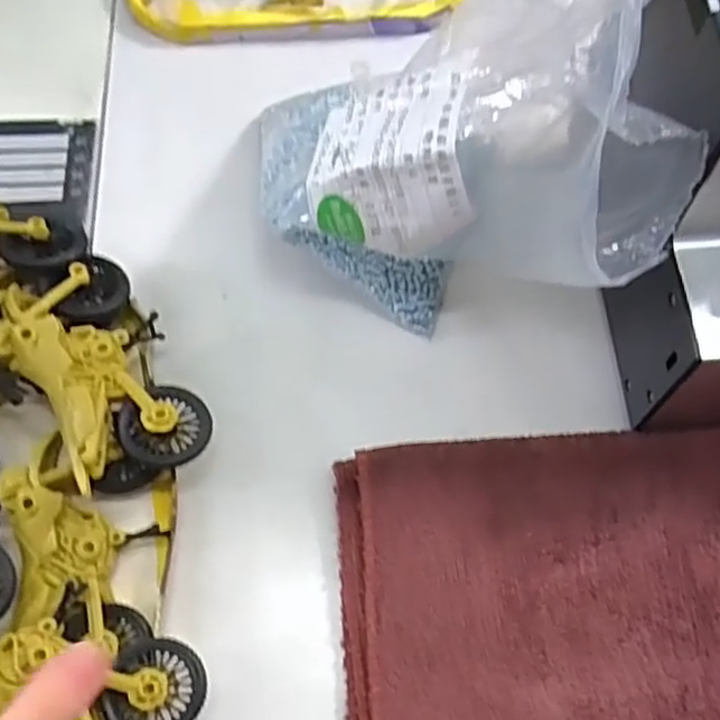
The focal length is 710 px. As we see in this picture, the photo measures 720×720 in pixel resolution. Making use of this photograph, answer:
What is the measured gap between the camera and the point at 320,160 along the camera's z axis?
0.309 m

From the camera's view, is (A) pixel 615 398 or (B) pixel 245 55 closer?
(A) pixel 615 398

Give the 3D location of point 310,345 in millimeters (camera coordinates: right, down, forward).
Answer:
(-23, -4, 357)

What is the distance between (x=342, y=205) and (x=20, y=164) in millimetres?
204

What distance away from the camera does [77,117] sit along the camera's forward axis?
0.425 meters

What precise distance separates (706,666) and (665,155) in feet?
0.681

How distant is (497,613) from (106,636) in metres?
0.162

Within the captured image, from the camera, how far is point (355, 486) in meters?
0.312

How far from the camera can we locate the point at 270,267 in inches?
14.94

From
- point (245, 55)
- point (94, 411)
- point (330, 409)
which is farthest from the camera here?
point (245, 55)

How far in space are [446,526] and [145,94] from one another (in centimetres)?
29.5

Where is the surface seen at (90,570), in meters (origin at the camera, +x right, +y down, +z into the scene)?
(-0.110, 0.088, 0.290)

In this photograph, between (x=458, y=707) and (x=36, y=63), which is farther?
(x=36, y=63)

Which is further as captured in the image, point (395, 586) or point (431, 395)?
point (431, 395)

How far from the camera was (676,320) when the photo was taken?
27.5 cm

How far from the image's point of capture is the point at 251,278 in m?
0.377

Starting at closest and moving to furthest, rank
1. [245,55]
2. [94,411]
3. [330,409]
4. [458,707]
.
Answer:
1. [458,707]
2. [94,411]
3. [330,409]
4. [245,55]

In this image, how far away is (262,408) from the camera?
1.113 feet

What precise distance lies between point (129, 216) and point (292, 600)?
21.9 centimetres

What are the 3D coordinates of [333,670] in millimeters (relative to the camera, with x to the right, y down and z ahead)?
(-11, 134, 287)

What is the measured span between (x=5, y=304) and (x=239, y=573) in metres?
0.154

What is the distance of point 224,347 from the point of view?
35.7 centimetres

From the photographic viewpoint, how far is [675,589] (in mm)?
290
